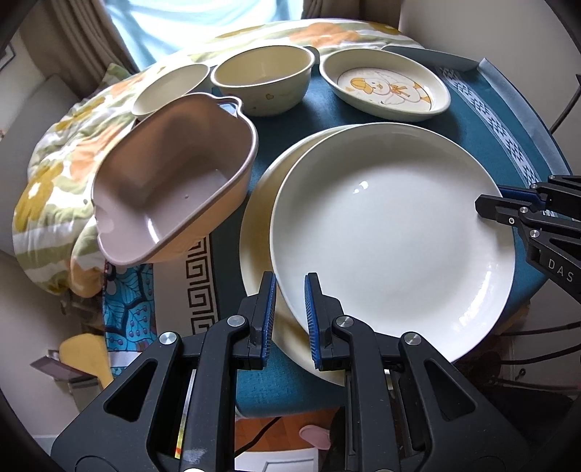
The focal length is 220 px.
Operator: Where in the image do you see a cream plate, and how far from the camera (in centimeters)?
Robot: (256,232), 14 centimetres
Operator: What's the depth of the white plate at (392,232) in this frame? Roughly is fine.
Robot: Somewhere near 15 centimetres.
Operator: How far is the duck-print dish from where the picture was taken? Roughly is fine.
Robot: Approximately 24 centimetres.
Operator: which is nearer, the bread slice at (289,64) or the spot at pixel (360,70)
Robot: No bread slice in view, so I can't say.
